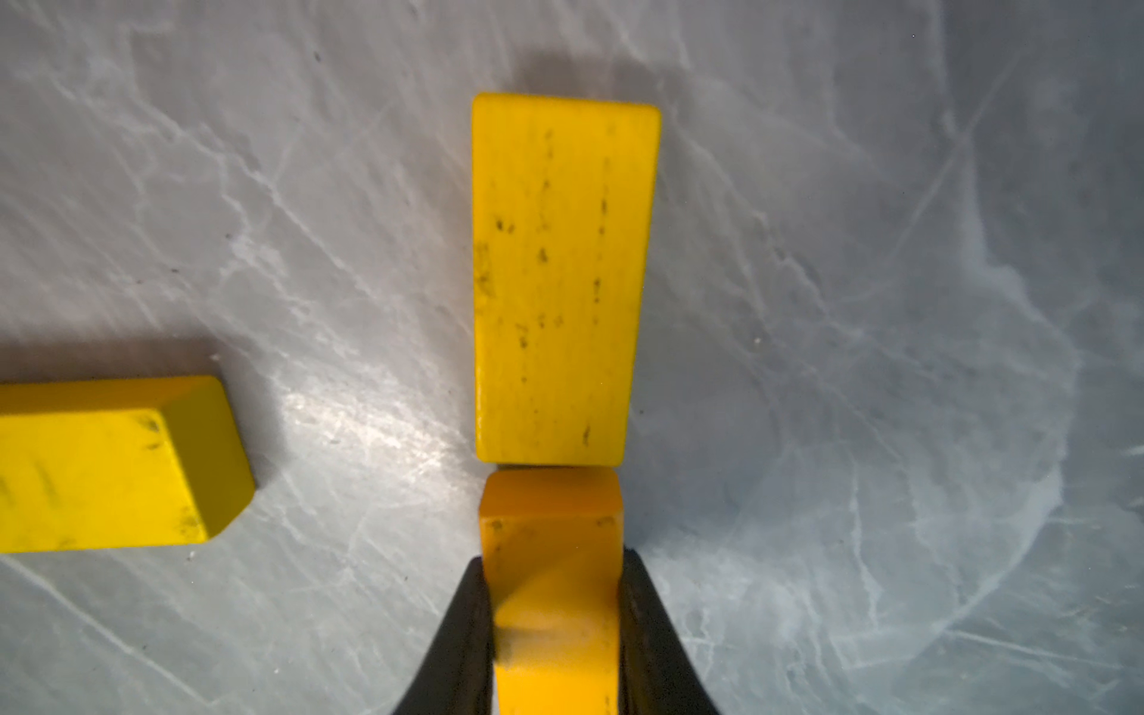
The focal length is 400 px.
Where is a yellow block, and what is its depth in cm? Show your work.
Position in the image: (125, 468)
Edge pixels: (120, 380), (128, 546)
Apparent size = √((128 - 120)² + (546 - 380)²) = 166 px
Actual size ≈ 3.1 cm
Depth = focal length × actual size / apparent size = 400 × 3.1 / 166 = 7.5 cm
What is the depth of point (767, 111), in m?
0.073
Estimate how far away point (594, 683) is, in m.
0.089
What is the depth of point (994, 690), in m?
0.124
